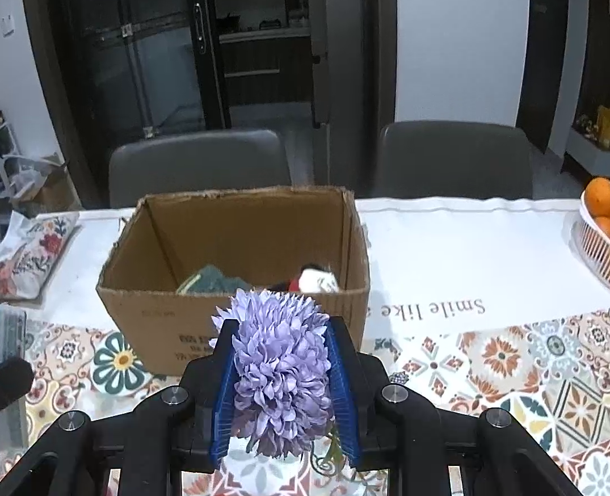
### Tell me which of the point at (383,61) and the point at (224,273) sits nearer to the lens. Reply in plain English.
Looking at the point at (383,61) and the point at (224,273), the camera sits closer to the point at (224,273).

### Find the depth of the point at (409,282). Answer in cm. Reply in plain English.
The point at (409,282) has a depth from the camera of 46.5 cm.

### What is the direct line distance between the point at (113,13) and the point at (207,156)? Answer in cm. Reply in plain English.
The actual distance between the point at (113,13) and the point at (207,156) is close to 114.5 cm.

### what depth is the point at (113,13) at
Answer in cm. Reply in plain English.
The range from the camera to the point at (113,13) is 108.7 cm.

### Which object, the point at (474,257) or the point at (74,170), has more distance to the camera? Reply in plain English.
Of the point at (474,257) and the point at (74,170), the one farther from the camera is the point at (74,170).

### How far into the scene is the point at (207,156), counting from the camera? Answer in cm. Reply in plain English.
Measured from the camera, the point at (207,156) is 62.1 cm away.

